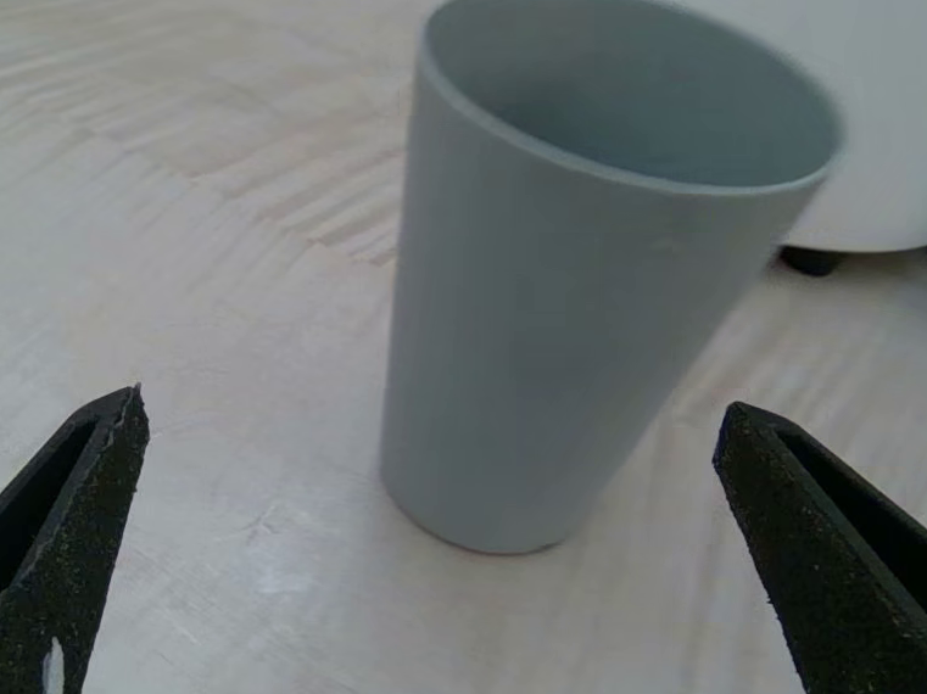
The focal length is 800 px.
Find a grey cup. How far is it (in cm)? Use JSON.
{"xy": [580, 280], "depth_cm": 13.8}
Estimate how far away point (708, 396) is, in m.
0.26
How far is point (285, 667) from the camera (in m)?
0.18
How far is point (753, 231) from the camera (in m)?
0.13
